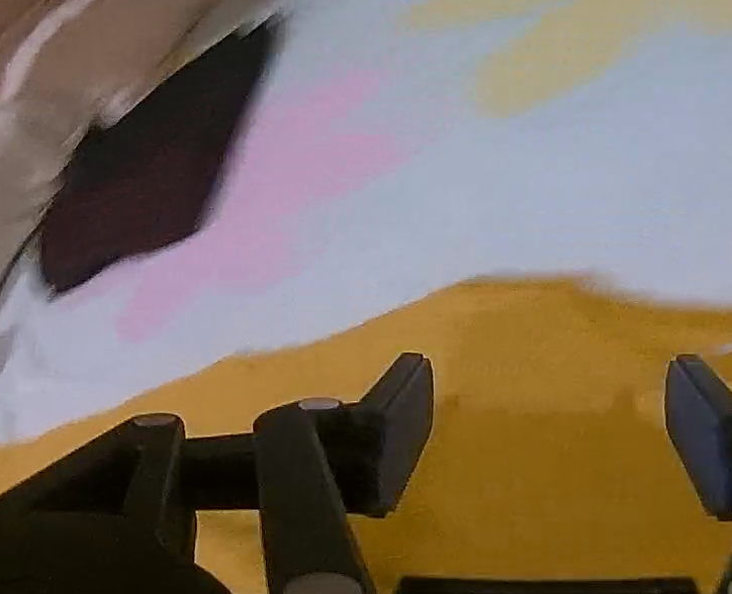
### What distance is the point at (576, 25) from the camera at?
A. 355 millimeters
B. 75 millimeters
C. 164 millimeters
A

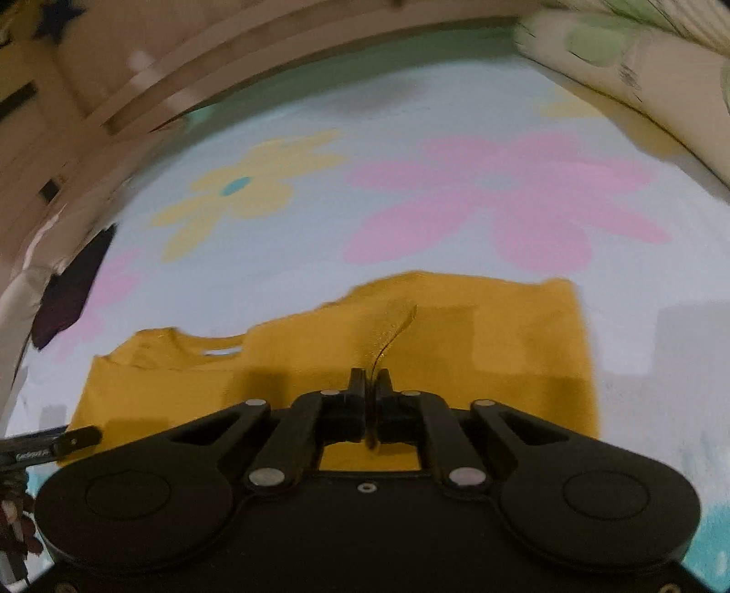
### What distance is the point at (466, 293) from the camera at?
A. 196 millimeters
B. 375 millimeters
A

